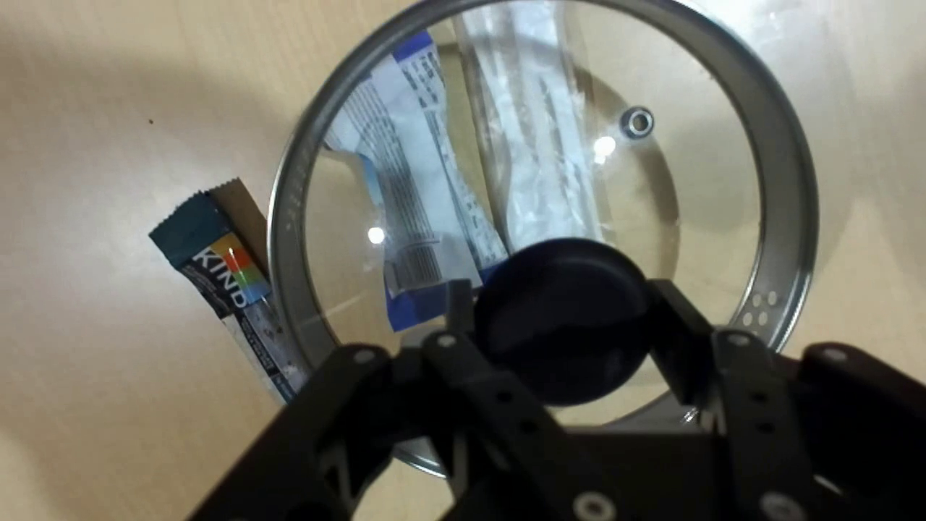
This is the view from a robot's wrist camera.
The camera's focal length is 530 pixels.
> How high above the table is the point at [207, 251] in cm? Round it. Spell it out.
Two centimetres.
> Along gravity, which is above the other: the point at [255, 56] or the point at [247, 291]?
The point at [247, 291].
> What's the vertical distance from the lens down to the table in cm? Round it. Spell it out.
Twenty-seven centimetres.
